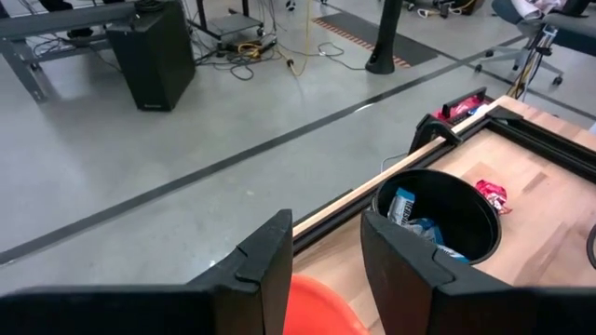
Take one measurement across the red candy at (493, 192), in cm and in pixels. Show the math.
True size ≈ 6.8 cm
Endpoints: (482, 180), (511, 210)
Size in pixels = √((511 − 482)² + (210 − 180)²) = 42 px
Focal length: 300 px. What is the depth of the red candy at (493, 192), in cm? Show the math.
Depth = focal length × true size ÷ size in pixels = 300 × 6.8 ÷ 42 = 48.6 cm
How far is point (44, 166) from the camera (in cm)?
174.5
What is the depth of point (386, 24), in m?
2.374
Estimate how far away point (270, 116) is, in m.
2.125
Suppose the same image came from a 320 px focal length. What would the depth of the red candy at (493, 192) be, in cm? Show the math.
Depth = focal length × true size ÷ size in pixels = 320 × 6.8 ÷ 42 = 51.8 cm
